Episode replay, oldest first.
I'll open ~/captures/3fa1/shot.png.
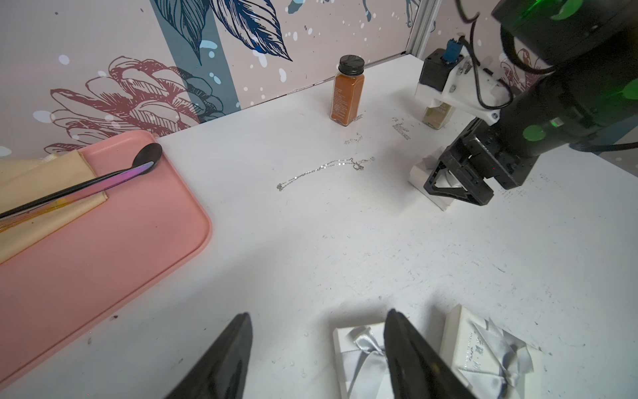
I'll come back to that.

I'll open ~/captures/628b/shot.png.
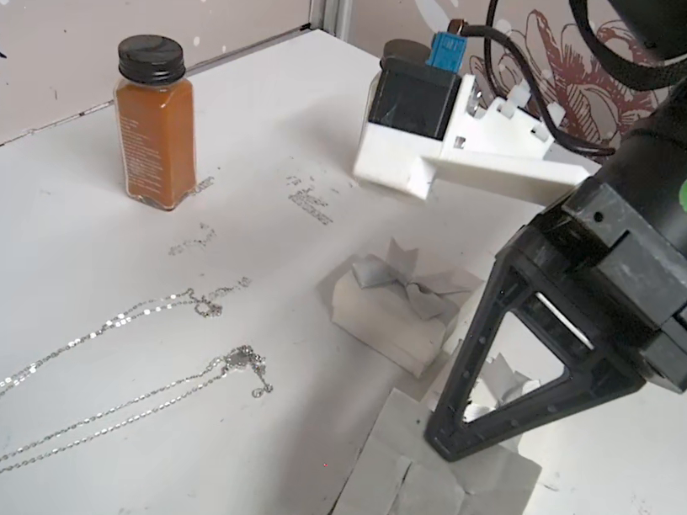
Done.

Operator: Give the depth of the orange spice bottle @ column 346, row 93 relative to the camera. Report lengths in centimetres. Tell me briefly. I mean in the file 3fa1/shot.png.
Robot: Roughly 39.4 centimetres.
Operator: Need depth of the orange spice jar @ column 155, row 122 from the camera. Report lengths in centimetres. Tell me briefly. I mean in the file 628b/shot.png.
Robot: Close to 38.6 centimetres.
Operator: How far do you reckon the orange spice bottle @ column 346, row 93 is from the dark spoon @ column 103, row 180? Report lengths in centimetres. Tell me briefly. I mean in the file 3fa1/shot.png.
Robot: Approximately 39.4 centimetres.
